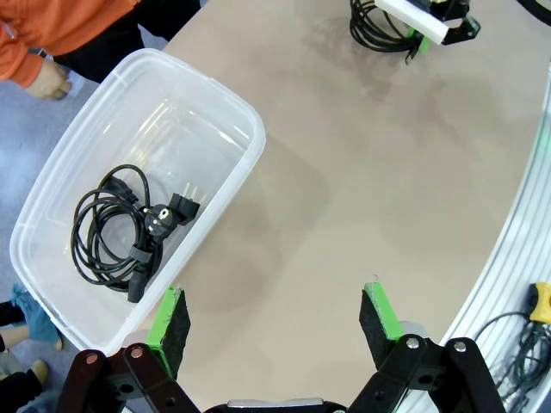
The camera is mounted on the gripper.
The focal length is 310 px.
What's the depth to the spot at column 109, row 42?
=> 57.3 centimeters
How far is the spot at column 502, row 171 from where the picture was taken?
=> 39.2 centimeters
If I drew a straight line from the spot at column 414, row 209 to the spot at column 397, row 97, how long would it be?
=> 16.5 centimeters
